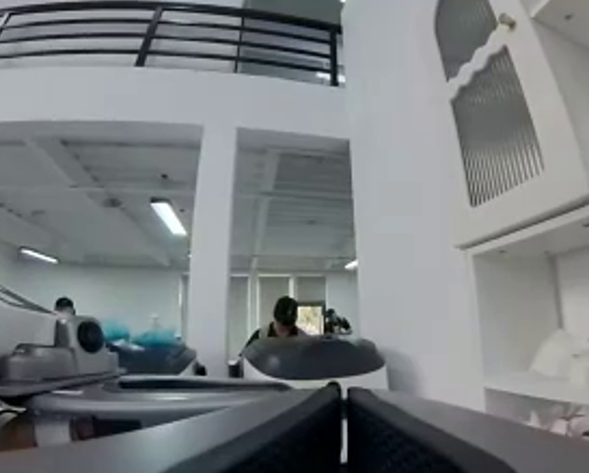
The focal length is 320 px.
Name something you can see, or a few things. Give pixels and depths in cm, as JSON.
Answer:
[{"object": "tissues", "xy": [570, 359], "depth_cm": 35.8}]

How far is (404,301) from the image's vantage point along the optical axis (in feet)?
4.45

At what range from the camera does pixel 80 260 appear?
5.09 m

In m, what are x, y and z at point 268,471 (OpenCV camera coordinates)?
(-0.008, 0.057, 0.071)

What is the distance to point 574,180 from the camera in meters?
0.32

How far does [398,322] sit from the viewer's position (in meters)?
1.40

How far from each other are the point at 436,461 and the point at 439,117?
0.72 m

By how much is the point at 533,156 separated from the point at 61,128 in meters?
2.71

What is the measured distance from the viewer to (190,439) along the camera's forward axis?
0.07m

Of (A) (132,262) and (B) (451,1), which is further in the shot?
(A) (132,262)

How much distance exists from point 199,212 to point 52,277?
15.709ft

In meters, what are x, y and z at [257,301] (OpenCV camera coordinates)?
(-0.587, 1.021, 5.143)

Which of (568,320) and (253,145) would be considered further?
(253,145)

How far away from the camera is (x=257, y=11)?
2.60 meters

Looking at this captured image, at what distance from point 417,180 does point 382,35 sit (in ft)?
3.19

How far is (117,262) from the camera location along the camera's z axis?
16.767ft

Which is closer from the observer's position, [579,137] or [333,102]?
[579,137]

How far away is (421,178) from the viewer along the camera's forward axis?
121.9 cm
